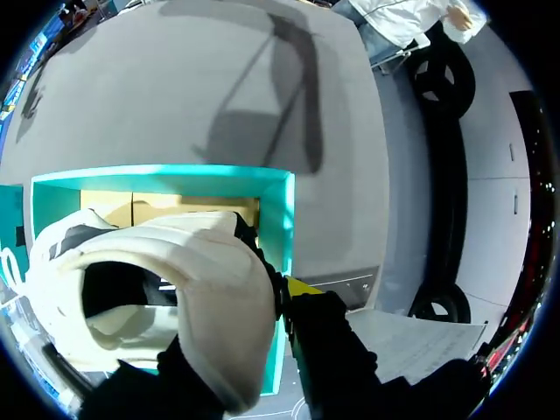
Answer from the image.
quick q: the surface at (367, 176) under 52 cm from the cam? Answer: Yep
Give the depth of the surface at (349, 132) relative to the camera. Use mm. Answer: 326 mm.
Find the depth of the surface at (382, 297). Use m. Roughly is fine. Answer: It's about 1.35 m away.
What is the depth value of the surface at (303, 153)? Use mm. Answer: I'd estimate 305 mm.
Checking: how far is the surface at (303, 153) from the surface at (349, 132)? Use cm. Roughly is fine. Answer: Just about 12 cm.
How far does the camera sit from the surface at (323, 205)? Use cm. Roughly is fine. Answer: Close to 32 cm.
